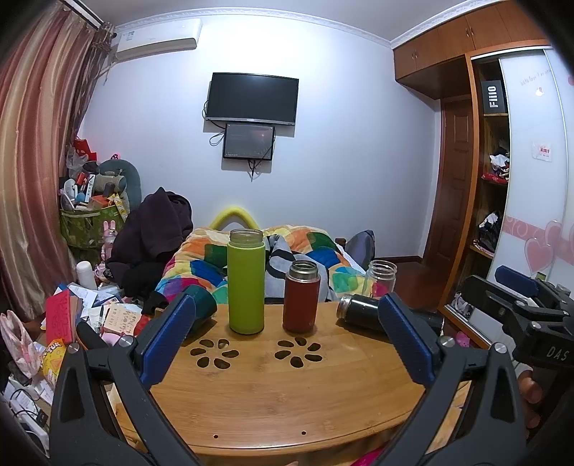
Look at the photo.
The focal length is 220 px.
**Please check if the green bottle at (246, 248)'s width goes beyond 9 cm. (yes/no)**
No

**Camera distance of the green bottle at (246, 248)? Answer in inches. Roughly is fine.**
13 in

